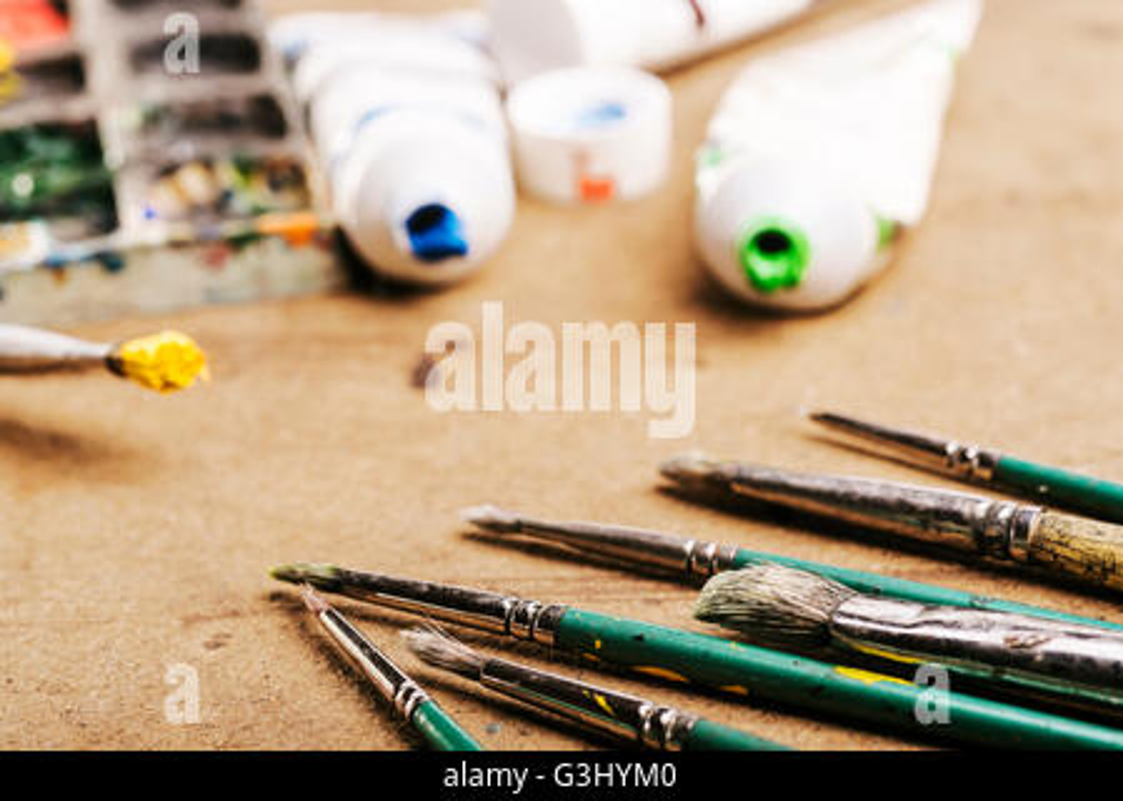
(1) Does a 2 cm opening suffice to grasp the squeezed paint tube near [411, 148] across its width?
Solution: no
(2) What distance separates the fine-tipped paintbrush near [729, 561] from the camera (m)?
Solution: It's 0.286 m away.
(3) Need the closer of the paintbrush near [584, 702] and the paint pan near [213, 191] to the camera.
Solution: The nearer one is the paintbrush.
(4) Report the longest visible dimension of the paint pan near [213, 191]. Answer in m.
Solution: Roughly 0.037 m.
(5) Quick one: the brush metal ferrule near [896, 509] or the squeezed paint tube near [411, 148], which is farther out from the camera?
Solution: My answer is the squeezed paint tube.
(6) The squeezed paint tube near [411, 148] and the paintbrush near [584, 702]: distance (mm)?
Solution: Around 137 mm, point to point.
